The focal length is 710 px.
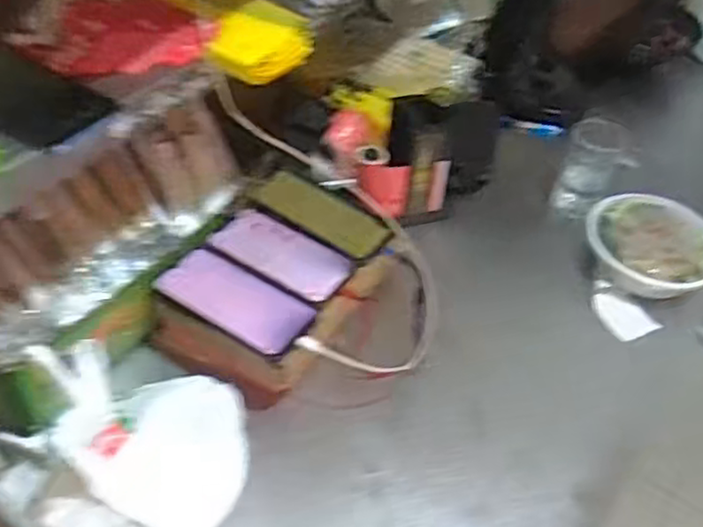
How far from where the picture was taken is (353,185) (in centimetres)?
85.6

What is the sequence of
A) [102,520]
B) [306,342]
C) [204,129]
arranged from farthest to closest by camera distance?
[204,129] → [306,342] → [102,520]

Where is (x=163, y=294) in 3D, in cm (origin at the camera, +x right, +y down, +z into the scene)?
(-18.7, 3.1, 70.5)

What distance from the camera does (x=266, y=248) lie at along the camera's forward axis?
0.74m

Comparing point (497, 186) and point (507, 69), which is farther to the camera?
point (507, 69)

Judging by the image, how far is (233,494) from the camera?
622mm

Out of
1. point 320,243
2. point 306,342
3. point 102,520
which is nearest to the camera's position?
point 102,520

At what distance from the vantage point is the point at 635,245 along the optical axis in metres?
0.89

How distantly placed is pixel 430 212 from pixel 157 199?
0.35m

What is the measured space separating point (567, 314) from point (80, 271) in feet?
1.89

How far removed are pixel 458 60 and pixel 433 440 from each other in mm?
620

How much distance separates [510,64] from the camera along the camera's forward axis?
1226mm

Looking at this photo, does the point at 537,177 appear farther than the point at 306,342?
Yes

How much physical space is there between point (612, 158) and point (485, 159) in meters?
0.17

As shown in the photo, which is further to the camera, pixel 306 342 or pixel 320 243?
pixel 320 243

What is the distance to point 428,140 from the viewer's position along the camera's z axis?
0.85 meters

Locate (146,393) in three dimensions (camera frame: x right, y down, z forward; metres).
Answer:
(-0.185, 0.117, 0.641)

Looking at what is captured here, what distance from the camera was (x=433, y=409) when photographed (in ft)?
2.46

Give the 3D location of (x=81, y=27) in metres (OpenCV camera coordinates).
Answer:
(-0.232, -0.202, 0.610)

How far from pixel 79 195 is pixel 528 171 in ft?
1.93

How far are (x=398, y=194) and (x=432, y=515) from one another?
0.39m

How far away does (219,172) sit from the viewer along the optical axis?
842 mm

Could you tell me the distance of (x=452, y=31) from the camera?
1.17 meters
